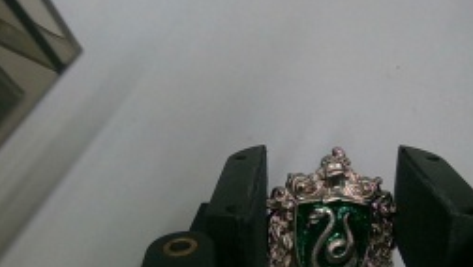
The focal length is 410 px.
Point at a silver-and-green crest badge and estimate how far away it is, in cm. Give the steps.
Location: (331, 217)
Opposite edges: (268, 226), (390, 230)
Span in pixels = sqrt((390 - 268)^2 + (230 - 226)^2) = 122 px
True span: about 2.7 cm
Depth = focal length * true span / span in pixels = 410 * 2.7 / 122 = 9.1 cm
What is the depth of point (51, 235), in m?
0.145
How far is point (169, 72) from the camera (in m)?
0.175
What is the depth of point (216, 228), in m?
0.072
